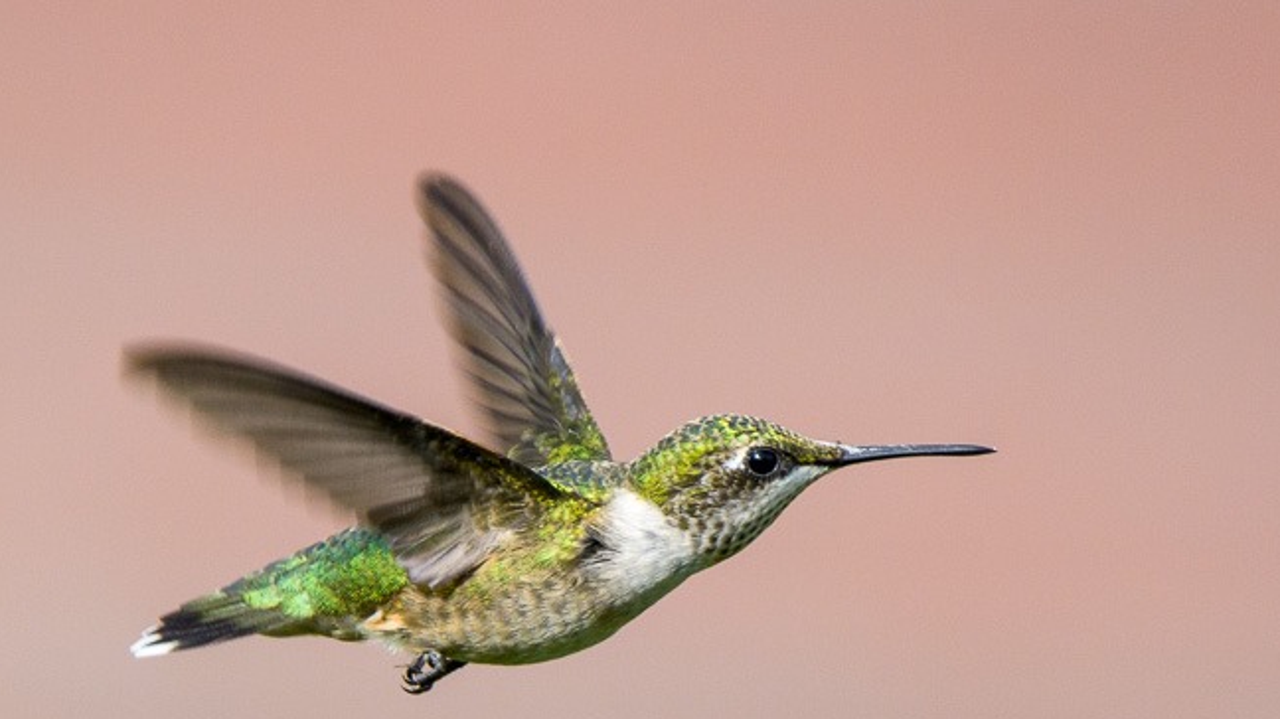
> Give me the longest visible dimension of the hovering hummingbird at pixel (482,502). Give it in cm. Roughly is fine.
9
